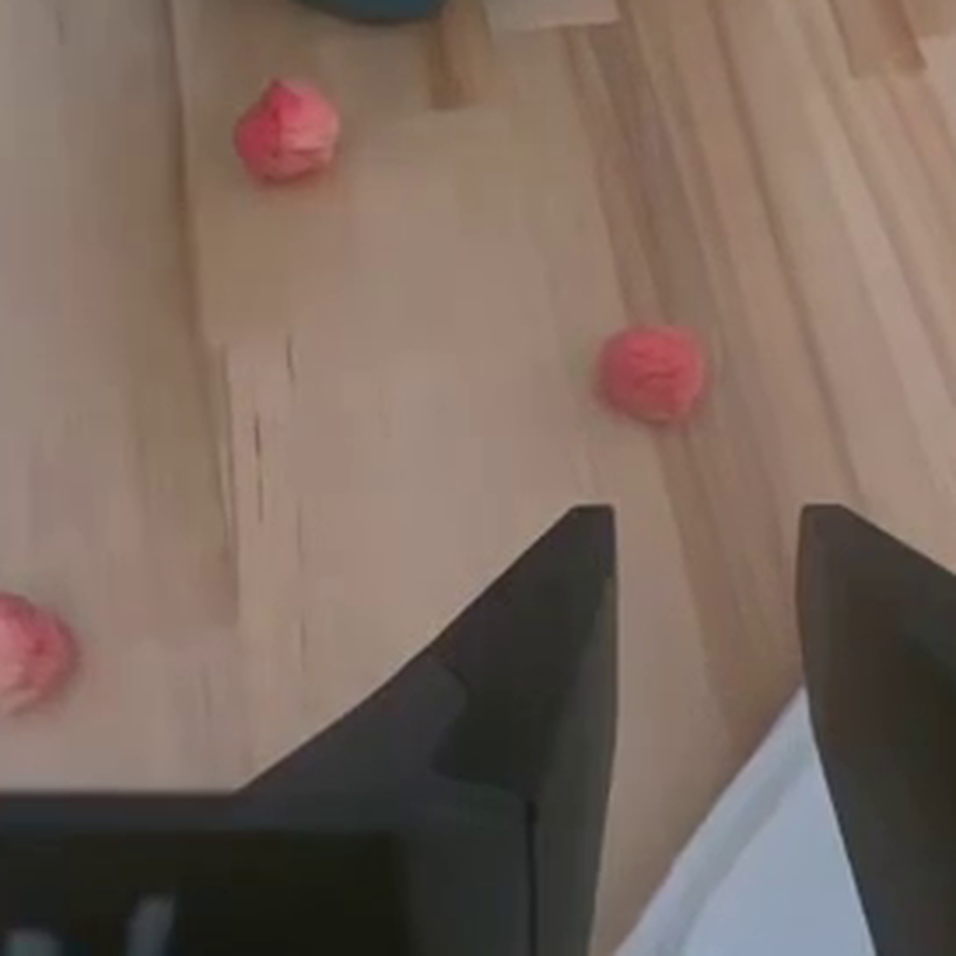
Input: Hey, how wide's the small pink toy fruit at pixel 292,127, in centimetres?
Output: About 2.7 centimetres
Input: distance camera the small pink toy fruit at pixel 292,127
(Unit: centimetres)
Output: About 30.4 centimetres
